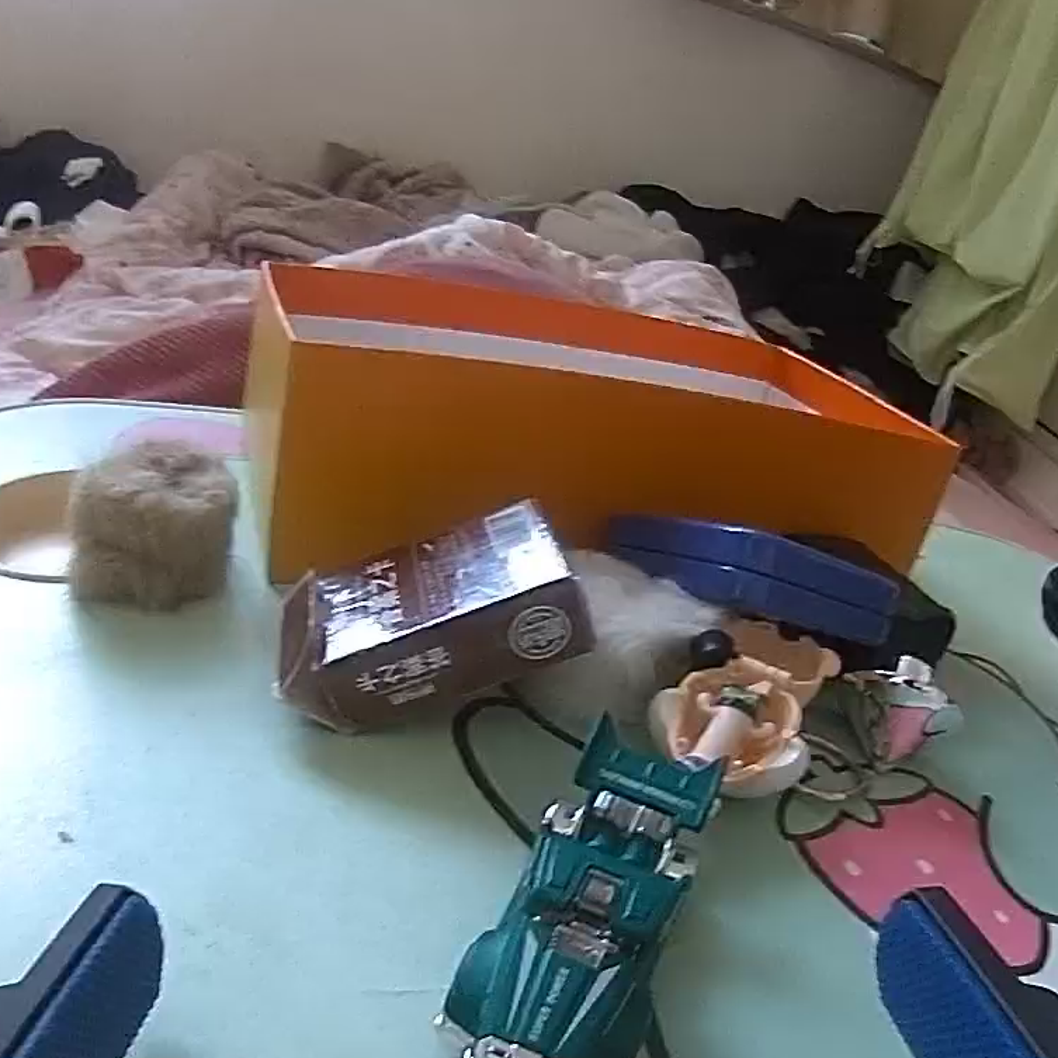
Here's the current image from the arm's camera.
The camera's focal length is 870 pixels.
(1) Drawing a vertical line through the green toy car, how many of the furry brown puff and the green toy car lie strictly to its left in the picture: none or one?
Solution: one
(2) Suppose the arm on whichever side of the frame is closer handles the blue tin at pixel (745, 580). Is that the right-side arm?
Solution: yes
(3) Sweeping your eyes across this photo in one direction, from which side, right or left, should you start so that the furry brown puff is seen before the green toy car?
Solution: left
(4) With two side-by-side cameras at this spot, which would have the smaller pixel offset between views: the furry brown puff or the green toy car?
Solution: the furry brown puff
